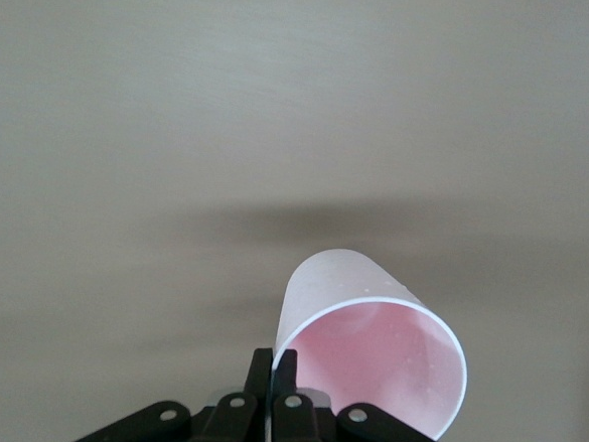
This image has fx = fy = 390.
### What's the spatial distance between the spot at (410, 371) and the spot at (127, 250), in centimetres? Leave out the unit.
21.5

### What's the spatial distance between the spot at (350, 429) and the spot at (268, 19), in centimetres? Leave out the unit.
24.5

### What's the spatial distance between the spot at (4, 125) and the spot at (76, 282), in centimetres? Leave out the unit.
12.1

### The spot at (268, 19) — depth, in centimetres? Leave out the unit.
25.7

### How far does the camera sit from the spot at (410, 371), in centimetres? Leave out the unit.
18.5

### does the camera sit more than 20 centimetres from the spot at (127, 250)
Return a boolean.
True

